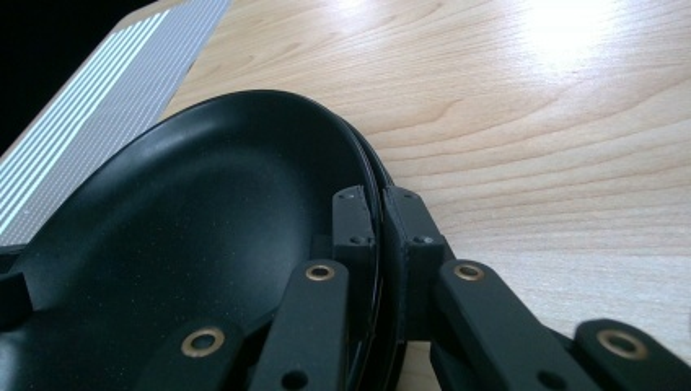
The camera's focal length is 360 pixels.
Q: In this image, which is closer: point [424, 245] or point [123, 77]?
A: Point [424, 245]
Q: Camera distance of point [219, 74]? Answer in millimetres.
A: 328 millimetres
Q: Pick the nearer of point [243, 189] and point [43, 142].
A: Point [243, 189]
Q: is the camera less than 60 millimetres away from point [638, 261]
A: No
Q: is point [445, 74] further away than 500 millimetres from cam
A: No
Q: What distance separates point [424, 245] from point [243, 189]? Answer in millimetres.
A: 132 millimetres
